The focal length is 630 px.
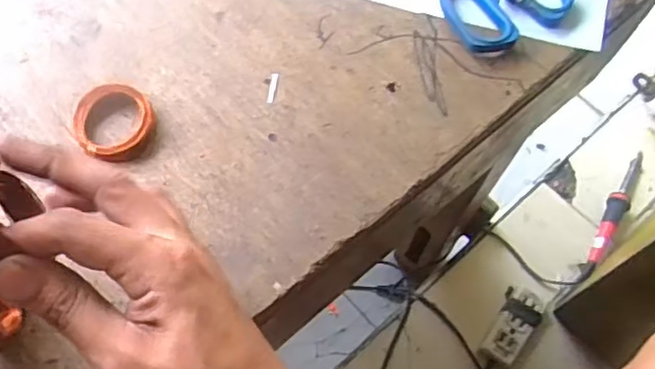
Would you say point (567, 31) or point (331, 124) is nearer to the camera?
point (331, 124)

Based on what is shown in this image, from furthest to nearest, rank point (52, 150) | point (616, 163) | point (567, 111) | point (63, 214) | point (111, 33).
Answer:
point (567, 111)
point (616, 163)
point (111, 33)
point (52, 150)
point (63, 214)

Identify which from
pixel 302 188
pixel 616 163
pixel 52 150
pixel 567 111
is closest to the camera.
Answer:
pixel 52 150

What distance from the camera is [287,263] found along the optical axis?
0.37 m

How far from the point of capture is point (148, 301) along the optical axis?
0.24 meters

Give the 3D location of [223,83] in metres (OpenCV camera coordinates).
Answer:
(-0.071, -0.068, 0.419)

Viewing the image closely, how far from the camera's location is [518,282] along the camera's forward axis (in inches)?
35.62

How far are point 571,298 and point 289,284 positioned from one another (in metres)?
0.62

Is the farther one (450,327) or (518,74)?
(450,327)

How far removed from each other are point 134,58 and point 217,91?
0.06 meters

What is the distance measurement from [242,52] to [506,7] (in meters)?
0.19

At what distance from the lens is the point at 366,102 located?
422mm

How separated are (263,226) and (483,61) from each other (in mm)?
195

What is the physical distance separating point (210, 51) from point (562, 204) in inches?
27.83

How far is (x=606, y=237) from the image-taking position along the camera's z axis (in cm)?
92.2

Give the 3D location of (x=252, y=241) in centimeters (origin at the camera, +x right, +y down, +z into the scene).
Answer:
(-4.6, 3.4, 37.1)

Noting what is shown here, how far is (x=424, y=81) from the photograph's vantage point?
432mm

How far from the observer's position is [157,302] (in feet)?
0.79

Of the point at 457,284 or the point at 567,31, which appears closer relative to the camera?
the point at 567,31

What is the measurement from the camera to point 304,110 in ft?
1.36

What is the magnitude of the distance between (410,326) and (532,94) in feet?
1.62

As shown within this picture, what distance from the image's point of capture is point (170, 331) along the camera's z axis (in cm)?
23.9

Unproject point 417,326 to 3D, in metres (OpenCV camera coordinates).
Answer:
(0.121, 0.193, 0.861)
